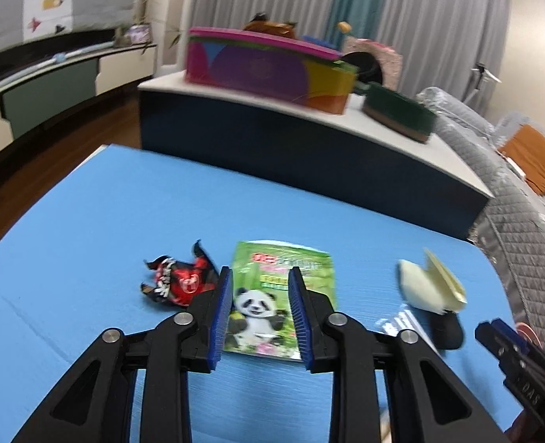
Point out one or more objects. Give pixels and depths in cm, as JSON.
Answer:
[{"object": "blue table", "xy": [65, 232], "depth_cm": 18.3}, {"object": "crumpled red-and-black wrapper", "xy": [179, 283], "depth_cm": 16.5}, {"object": "green panda packet", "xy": [281, 295], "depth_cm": 19.3}]

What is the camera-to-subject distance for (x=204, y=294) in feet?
0.31

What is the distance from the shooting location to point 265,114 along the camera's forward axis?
27.8 cm

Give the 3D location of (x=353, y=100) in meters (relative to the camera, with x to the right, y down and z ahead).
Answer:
(0.174, -0.251, 0.442)

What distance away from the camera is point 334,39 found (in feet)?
4.89

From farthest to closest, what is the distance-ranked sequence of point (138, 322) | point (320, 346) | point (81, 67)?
point (81, 67) → point (138, 322) → point (320, 346)

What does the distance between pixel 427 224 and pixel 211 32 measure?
423mm

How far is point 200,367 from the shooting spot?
6.3cm

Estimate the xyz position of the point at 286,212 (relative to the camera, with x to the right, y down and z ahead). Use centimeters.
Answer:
(1.6, -1.0, 28.5)

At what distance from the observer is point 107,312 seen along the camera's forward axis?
14.8 centimetres

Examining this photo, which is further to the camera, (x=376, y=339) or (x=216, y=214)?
(x=216, y=214)

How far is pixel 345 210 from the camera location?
315 millimetres

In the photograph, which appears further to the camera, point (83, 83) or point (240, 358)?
point (83, 83)

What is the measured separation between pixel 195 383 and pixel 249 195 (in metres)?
0.22

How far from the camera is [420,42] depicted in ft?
4.36

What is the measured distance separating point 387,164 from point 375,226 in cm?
8.4

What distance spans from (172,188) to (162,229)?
69 mm

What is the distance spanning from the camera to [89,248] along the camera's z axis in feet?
0.60
